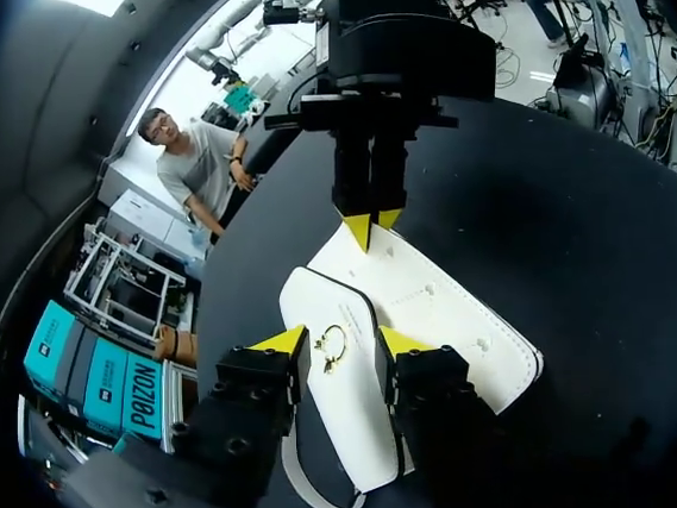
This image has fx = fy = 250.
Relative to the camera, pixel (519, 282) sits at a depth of 14 cm.
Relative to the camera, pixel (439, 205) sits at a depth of 22 cm.
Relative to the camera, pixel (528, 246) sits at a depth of 14 cm.
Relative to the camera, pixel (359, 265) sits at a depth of 20 cm.
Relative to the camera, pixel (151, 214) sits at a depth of 364 cm.
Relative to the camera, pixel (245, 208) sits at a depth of 67 cm.
